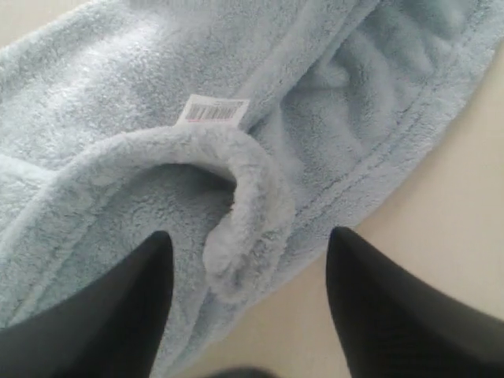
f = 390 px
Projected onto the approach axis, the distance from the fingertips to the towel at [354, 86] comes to 120 millimeters.
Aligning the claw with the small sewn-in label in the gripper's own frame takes 26 millimeters to the left and 33 millimeters up.
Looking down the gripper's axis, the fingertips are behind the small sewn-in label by 90 millimeters.
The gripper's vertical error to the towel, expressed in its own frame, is 40 millimeters up.
